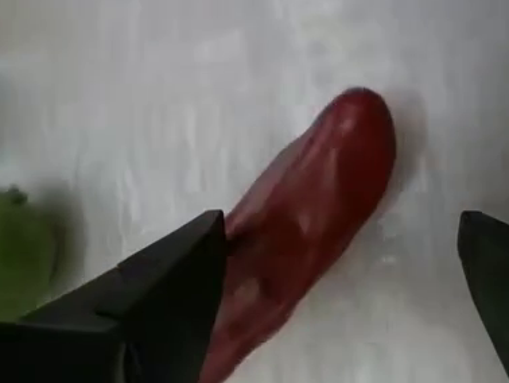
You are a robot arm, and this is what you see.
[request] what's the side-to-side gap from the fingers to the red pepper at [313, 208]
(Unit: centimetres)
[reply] Roughly 0.8 centimetres left for the red pepper at [313, 208].
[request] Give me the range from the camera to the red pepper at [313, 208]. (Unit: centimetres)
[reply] Somewhere near 10.9 centimetres.
